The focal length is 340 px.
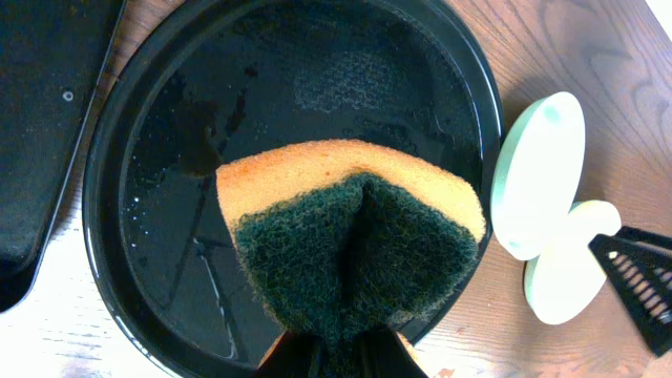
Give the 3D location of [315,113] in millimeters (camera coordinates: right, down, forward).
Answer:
(-18, -59, 265)

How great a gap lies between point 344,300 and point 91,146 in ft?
0.649

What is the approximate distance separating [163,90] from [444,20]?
8.62 inches

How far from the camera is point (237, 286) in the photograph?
0.896 ft

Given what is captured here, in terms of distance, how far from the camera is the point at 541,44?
36.7 cm

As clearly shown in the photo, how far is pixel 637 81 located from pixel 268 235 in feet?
2.014

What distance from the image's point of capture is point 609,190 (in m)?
0.515

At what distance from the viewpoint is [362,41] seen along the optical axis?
0.266 metres

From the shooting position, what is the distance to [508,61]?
13.80 inches

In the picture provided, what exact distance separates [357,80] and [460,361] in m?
0.387

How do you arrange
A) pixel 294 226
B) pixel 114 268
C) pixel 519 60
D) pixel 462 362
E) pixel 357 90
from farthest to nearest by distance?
pixel 462 362 > pixel 519 60 > pixel 357 90 > pixel 114 268 > pixel 294 226

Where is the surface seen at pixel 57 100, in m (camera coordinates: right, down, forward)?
(-0.162, -0.051, 0.194)

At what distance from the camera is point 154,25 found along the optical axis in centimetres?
20.7

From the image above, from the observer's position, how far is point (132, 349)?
252 millimetres

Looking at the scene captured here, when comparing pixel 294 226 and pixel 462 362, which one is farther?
pixel 462 362

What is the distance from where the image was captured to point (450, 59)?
0.299 meters

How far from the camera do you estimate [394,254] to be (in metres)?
0.073

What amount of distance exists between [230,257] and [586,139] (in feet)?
1.545

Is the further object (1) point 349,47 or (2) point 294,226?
(1) point 349,47

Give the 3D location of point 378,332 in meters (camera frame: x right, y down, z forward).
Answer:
(0.009, 0.031, 0.074)

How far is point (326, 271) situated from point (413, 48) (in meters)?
0.260

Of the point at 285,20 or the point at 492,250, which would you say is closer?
the point at 285,20

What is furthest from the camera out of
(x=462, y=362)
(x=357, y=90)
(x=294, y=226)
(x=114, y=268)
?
(x=462, y=362)
